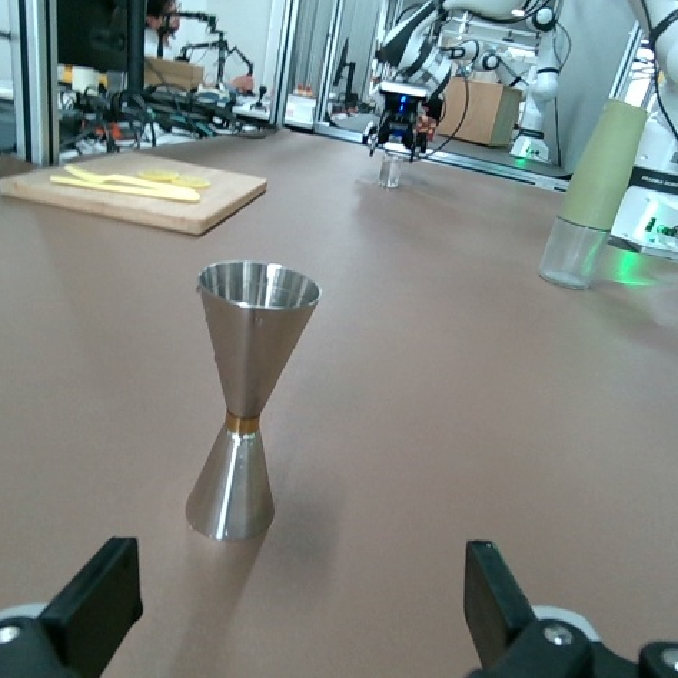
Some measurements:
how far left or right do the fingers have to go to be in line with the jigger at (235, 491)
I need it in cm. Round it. 4 to the left
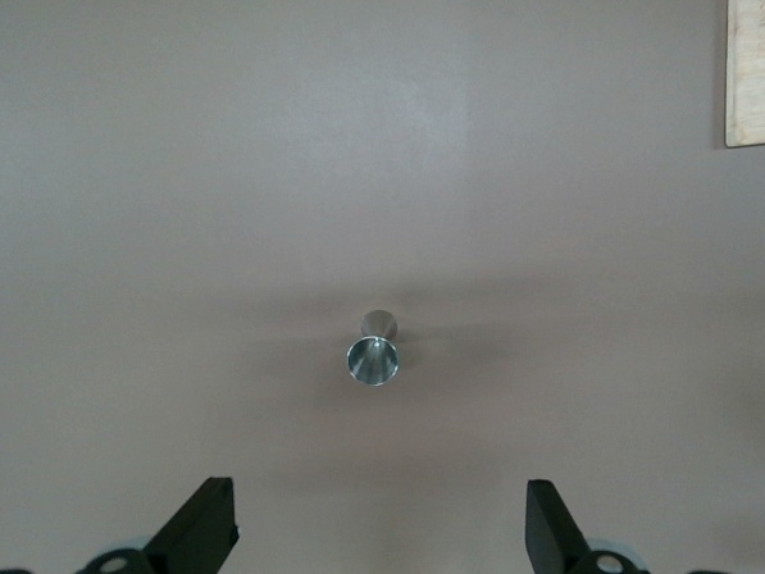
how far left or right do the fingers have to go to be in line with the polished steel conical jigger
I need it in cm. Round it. 3 to the left
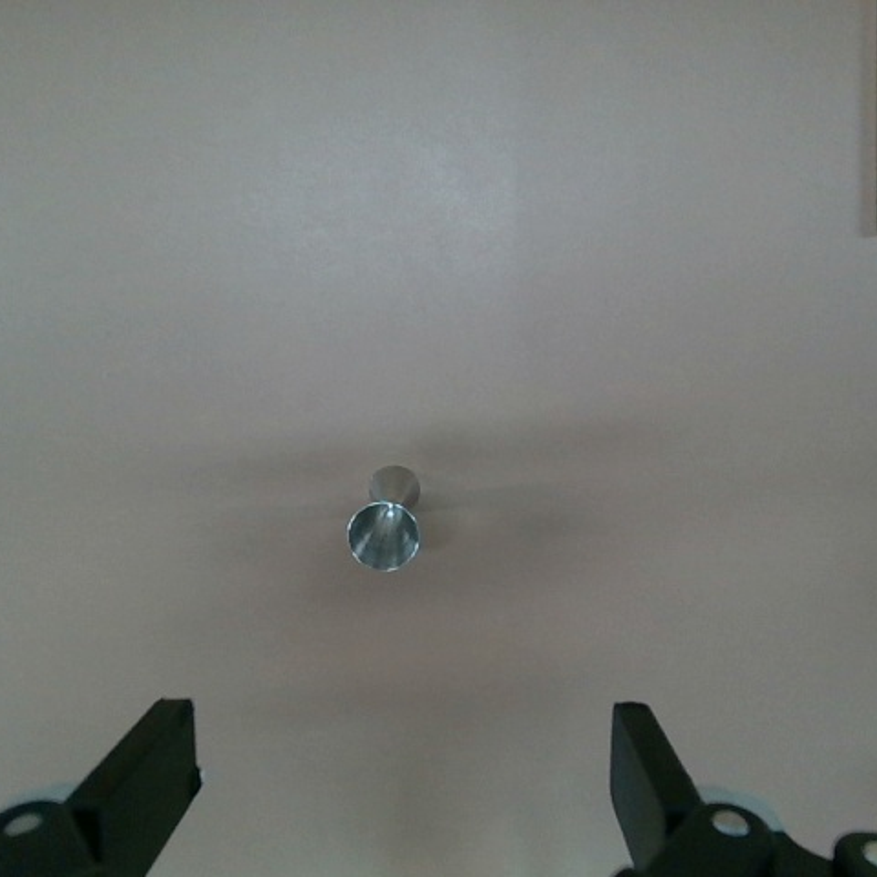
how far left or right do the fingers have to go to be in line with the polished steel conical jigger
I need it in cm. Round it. 4 to the left
